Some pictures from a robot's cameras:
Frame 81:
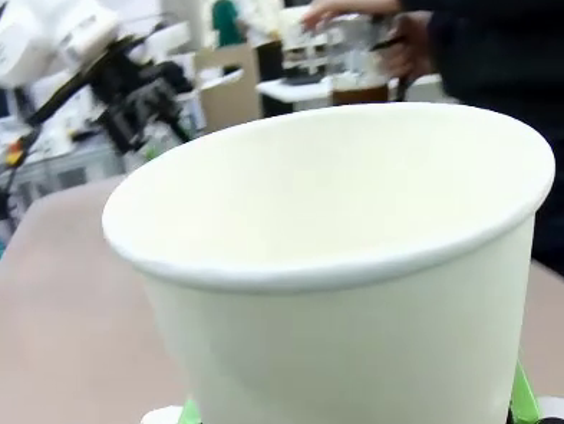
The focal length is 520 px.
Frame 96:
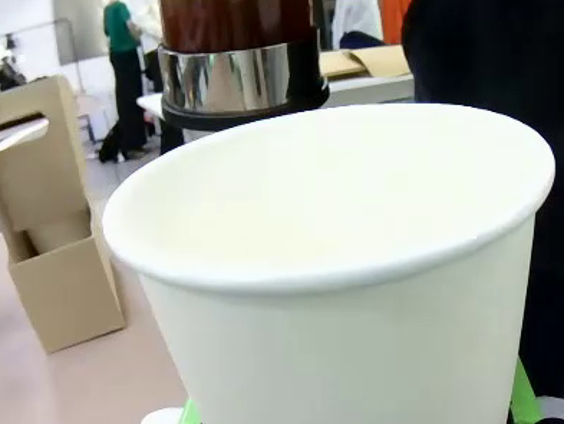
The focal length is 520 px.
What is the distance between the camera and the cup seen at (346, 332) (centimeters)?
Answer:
Depth: 6.7 centimeters.
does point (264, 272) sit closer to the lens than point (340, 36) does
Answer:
Yep.
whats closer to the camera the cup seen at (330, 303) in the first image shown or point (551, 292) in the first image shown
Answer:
The nearer one is the cup seen at (330, 303) in the first image shown.
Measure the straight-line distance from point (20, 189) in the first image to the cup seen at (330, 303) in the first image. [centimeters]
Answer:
About 247.9 centimeters, straight-line.
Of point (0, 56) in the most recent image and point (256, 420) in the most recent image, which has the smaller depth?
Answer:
Should be point (256, 420) in the most recent image.
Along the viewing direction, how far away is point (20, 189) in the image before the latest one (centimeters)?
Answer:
Approximately 221.8 centimeters.
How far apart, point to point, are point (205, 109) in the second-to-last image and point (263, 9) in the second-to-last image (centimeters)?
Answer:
They're about 383.1 centimeters apart.
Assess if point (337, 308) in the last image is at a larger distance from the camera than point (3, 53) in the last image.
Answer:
Nope.
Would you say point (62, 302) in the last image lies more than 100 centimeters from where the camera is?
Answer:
Nope.
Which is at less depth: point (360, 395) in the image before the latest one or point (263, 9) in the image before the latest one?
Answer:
Point (360, 395) in the image before the latest one is closer.
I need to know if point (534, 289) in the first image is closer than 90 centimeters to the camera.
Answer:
Yep.
